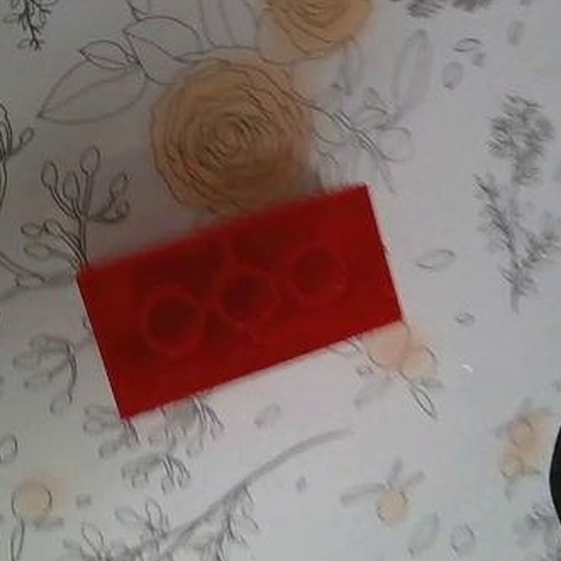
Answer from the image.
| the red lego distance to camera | 13.7 cm. |
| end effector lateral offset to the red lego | 0.4 cm to the right. |
